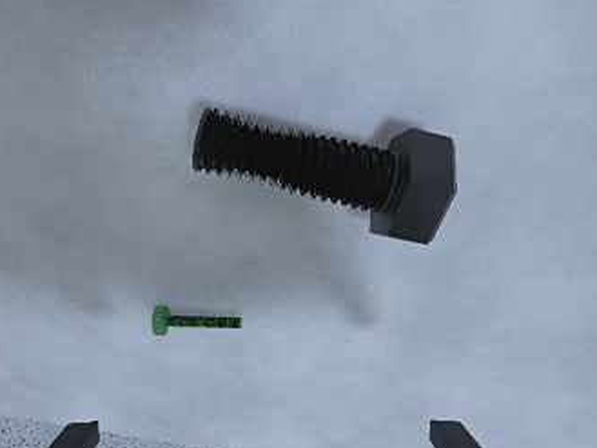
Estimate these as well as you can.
Distance of the bolt near (342, 171) from camera < 0.22 meters? Write 1 for yes and 0 for no.
Answer: 1
Are the camera and pixel (401, 142) more than 0.2 meters apart? Write 1 for yes and 0 for no.
Answer: 0
Roughly how far is the bolt near (342, 171) from pixel (147, 389) in the actual scene (meters)? Use a full sentence.
Answer: Going straight from the bolt near (342, 171) to pixel (147, 389) covers 0.151 meters.
Need depth of pixel (556, 211) from the camera. (Unit: meters) Use a full sentence.
Answer: In this image, the depth of pixel (556, 211) is roughly 0.158 meters.
